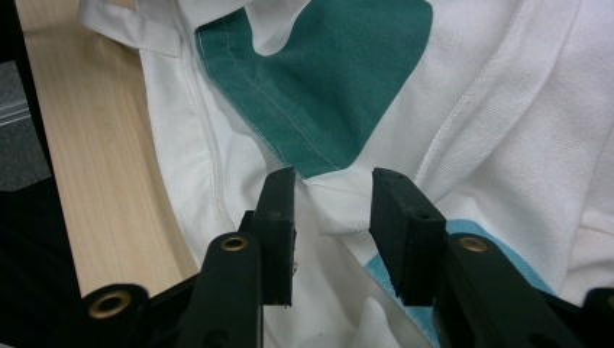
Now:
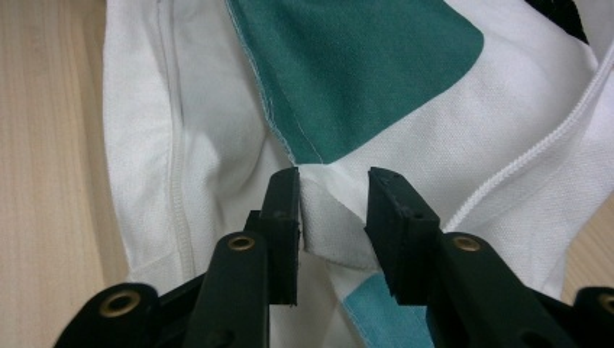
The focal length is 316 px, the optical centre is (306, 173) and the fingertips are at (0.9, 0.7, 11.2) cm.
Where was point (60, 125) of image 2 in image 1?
[131, 175]
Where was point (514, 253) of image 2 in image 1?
[528, 188]
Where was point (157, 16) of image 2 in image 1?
[182, 71]
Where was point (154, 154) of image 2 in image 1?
[200, 179]
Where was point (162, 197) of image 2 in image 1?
[212, 210]
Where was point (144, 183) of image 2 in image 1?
[197, 203]
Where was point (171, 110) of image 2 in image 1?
[207, 142]
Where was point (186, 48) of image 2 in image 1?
[209, 89]
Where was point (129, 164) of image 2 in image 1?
[184, 191]
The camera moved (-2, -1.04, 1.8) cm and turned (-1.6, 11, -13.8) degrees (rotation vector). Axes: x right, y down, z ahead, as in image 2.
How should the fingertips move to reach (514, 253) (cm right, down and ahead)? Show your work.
In image 1: (528, 188)
Lens distortion: small
With the camera's turn undone = (528, 188) rotated by (1.6, -11, 13.8) degrees = (440, 218)
Parallax in x = 440 − 514 = -74 px
Pixels from centre = 440 − 306 = 134 px
Depth = (focal length × move right − pixels from centre × move ahead) / parallax = (316 × (-2) − 134 × 1.8) / (-74) = (-632 − 241.2) / (-74) = -873.2 / (-74) = 11.8 cm
Right of the camera = (x − centre x) × depth / focal length = (514 − 306) × 11.8 / 316 = 7.8 cm
Down from the camera = (y − centre y) × depth / focal length = (253 − 173) × 11.8 / 316 = 3.0 cm
Offset = (right, down, depth) − fingertips = (7.8, 3.0, 11.8) − (0.9, 0.7, 11.2) = (6.9, 2.3, 0.6) cm
Between the fingers? no
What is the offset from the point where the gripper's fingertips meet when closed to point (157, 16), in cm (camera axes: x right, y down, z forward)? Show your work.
In image 1: (182, 71)
Lens distortion: small
With the camera's turn undone = (182, 71) rotated by (1.6, -11, 13.8) degrees = (138, 14)
Parallax in x = 138 − 157 = -19 px
Pixels from centre = 138 − 306 = -168 px
Depth = (focal length × move right − pixels from centre × move ahead) / parallax = (316 × (-2) − (-168) × 1.8) / (-19) = (-632 − (-302.4)) / (-19) = -329.6 / (-19) = 17.3 cm
Right of the camera = (x − centre x) × depth / focal length = (157 − 306) × 17.3 / 316 = -8.2 cm
Down from the camera = (y − centre y) × depth / focal length = (16 − 173) × 17.3 / 316 = -8.6 cm
Offset = (right, down, depth) − fingertips = (-8.2, -8.6, 17.3) − (0.9, 0.7, 11.2) = (-9.1, -9.3, 6.1) cm
Between the fingers? no
